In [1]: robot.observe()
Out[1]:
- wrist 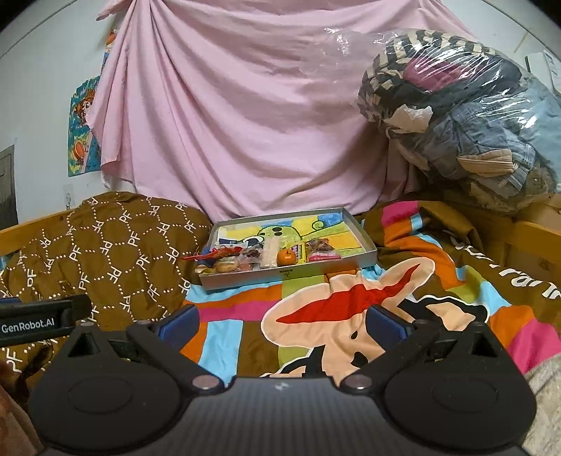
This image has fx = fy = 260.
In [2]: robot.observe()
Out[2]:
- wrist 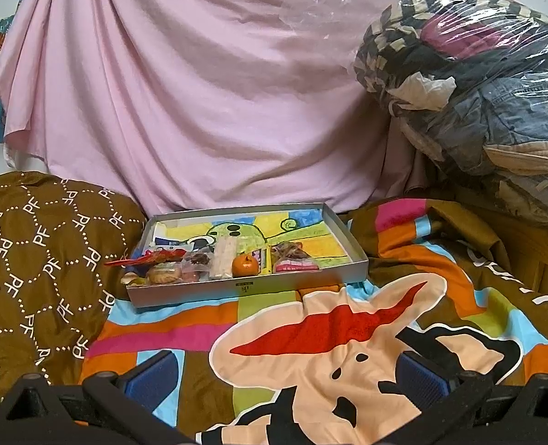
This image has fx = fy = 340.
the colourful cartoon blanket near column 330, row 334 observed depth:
16 inches
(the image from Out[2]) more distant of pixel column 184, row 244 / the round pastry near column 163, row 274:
Pixel column 184, row 244
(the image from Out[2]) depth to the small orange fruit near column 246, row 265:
18 inches
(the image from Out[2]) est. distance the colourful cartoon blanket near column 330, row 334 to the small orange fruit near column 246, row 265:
6 inches
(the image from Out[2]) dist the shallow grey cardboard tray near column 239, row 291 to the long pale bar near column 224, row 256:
3 inches
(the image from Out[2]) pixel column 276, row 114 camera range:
27 inches
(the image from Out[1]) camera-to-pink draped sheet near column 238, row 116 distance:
26 inches
